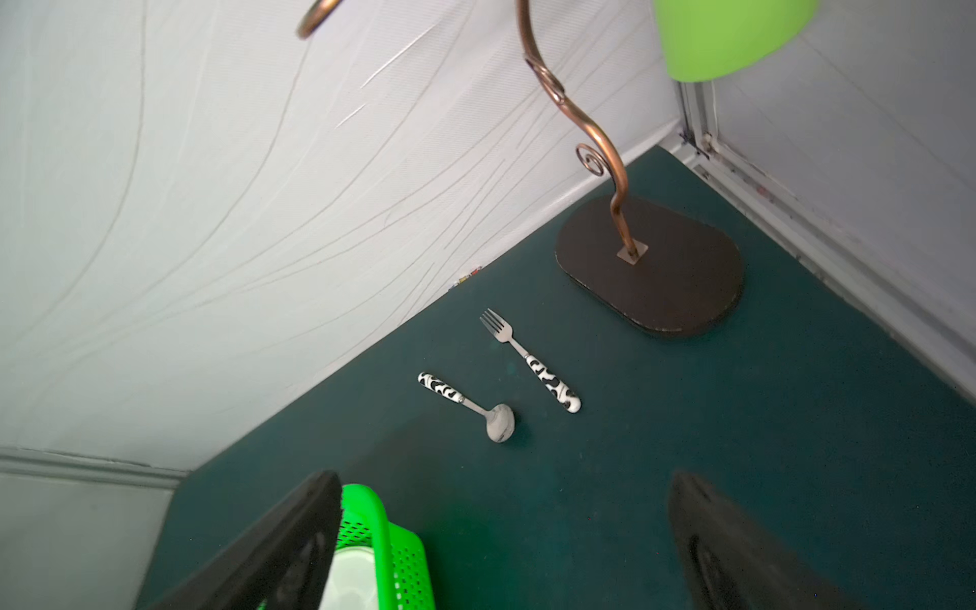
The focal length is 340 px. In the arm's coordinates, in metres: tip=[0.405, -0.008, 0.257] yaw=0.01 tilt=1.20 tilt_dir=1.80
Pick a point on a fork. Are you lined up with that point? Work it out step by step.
Fork: pixel (499, 329)
Spot straight below the gripper: (661, 560)
Error right in the image ≈ -0.137 m
Error up in the image ≈ 0.238 m
Image right, in the arm's axes = (cos(yaw), sin(yaw)) = (cos(0.01), sin(0.01)) = (1.000, 0.010)
Image up, in the arm's axes = (-sin(yaw), cos(yaw)) = (-0.010, 1.000)
Move = error right · image right + error up · image up = -0.137 · (1.000, 0.010) + 0.238 · (-0.010, 1.000) = (-0.139, 0.237) m
New position = tip + move = (0.405, -0.008) + (-0.139, 0.237) = (0.266, 0.229) m
Length of the move = √((-0.139)² + 0.237²) = 0.275 m
Lined up (within 0.02 m)? 0.275 ≥ 0.02, so no
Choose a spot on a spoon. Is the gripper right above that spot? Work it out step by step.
Spoon: pixel (499, 418)
Spot straight below the gripper: (661, 560)
Error right in the image ≈ -0.131 m
Error up in the image ≈ 0.121 m
Image right, in the arm's axes = (cos(yaw), sin(yaw)) = (cos(0.01), sin(0.01)) = (1.000, 0.010)
Image up, in the arm's axes = (-sin(yaw), cos(yaw)) = (-0.010, 1.000)
Move = error right · image right + error up · image up = -0.131 · (1.000, 0.010) + 0.121 · (-0.010, 1.000) = (-0.132, 0.120) m
New position = tip + move = (0.405, -0.008) + (-0.132, 0.120) = (0.273, 0.112) m
Length of the move = √((-0.132)² + 0.120²) = 0.178 m
Lined up (within 0.02 m)? 0.178 ≥ 0.02, so no
